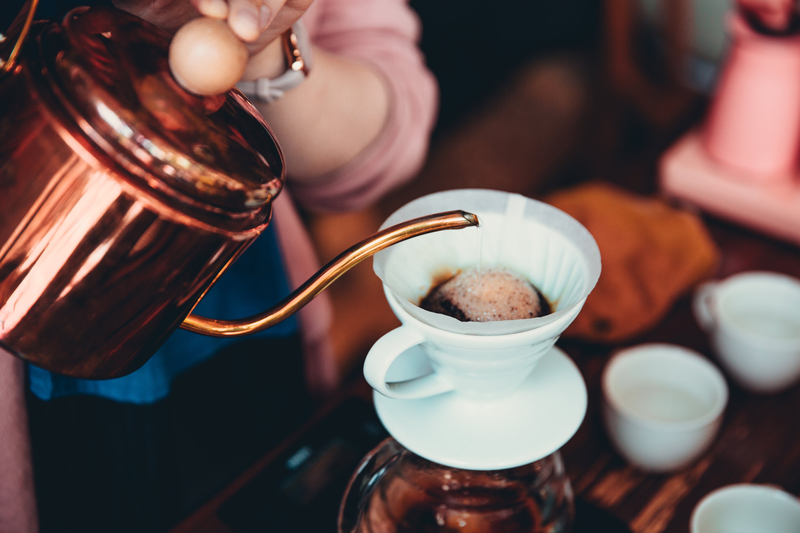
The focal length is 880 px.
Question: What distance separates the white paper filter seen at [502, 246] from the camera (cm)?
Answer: 46.3 cm.

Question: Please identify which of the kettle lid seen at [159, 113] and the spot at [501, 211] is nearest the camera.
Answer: The kettle lid seen at [159, 113].

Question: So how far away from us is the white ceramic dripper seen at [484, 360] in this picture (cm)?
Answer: 41.6 cm.

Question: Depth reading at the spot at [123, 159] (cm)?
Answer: 36.2 cm.

